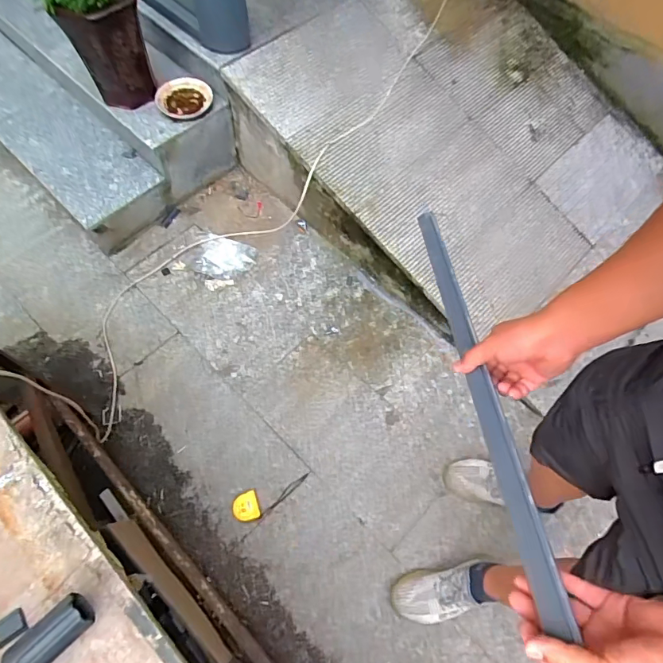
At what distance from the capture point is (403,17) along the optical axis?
1.670 m

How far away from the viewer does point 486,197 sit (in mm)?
1452

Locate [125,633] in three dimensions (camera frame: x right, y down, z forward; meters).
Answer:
(-0.221, 0.324, 0.485)

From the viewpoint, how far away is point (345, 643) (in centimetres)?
106.2

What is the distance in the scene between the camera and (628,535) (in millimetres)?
593

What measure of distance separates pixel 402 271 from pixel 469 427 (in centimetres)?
49.8

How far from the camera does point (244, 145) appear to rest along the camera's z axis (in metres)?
1.632

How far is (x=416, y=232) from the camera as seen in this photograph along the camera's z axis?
1334 mm

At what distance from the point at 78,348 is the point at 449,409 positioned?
3.759 feet

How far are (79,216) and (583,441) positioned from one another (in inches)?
59.68

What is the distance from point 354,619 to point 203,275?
3.569 feet

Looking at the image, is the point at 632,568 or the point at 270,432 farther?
the point at 270,432

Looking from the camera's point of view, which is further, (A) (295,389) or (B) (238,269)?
(B) (238,269)

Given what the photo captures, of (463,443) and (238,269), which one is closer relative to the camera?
(463,443)

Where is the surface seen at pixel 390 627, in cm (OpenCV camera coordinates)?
(14.2, 70.8, 108.0)

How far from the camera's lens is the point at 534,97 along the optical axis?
1.656 m

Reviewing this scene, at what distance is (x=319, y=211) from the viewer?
58.96 inches

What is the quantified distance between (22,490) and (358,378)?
931 millimetres

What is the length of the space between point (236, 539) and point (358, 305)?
2.493ft

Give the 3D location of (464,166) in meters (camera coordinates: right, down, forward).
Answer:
(0.436, -0.540, 1.479)

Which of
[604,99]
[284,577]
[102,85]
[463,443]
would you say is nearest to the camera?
[284,577]

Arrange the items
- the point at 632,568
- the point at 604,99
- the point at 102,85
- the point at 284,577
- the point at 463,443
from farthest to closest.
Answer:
the point at 604,99, the point at 102,85, the point at 463,443, the point at 284,577, the point at 632,568

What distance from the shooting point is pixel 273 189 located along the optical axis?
1.662m
